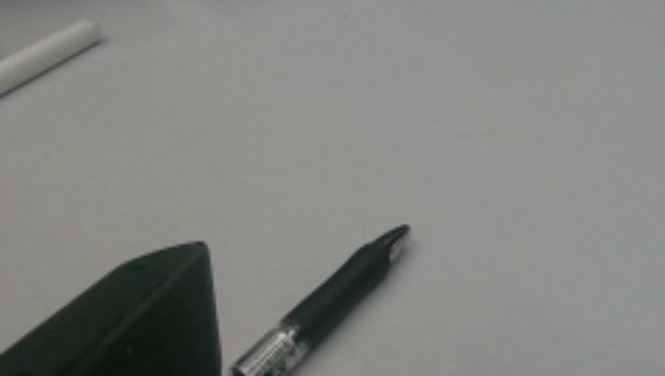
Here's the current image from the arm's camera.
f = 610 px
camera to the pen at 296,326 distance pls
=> around 17.0cm
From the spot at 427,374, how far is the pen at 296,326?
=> around 3.9cm
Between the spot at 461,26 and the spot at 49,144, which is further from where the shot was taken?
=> the spot at 461,26
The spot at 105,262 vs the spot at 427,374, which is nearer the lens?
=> the spot at 427,374
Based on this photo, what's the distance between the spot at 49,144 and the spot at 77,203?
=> around 5.0cm
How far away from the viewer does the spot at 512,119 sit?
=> around 26.4cm
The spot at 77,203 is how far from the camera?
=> around 24.4cm
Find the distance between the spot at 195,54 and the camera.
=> around 34.6cm
